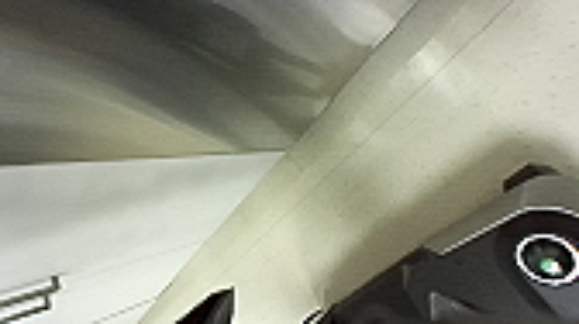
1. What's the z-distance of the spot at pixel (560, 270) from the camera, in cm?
The spot at pixel (560, 270) appears at a camera distance of 33.0 cm.
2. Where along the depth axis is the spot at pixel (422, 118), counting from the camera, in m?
Looking through the camera, the spot at pixel (422, 118) is about 0.681 m away.
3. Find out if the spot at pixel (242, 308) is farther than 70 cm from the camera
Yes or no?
Yes.
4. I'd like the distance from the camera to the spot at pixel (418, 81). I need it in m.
The spot at pixel (418, 81) sits 0.681 m from the camera.
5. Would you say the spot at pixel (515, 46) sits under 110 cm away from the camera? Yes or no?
Yes.
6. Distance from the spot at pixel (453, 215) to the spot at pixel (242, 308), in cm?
The distance separating the spot at pixel (242, 308) and the spot at pixel (453, 215) is roughly 80.7 cm.
